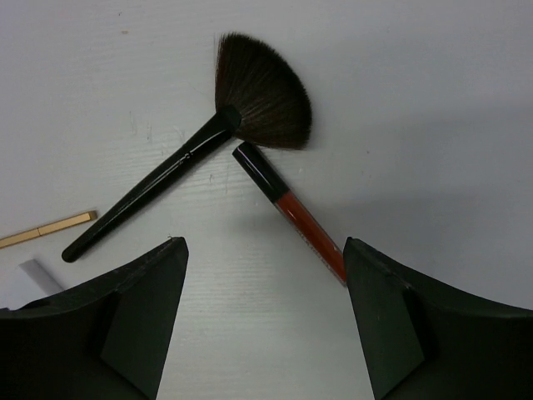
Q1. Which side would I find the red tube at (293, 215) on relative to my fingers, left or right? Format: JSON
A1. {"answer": "right"}

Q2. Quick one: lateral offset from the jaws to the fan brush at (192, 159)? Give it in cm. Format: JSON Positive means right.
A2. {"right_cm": -4.3}

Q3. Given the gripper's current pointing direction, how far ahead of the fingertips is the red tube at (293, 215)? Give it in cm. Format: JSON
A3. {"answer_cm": 3.6}

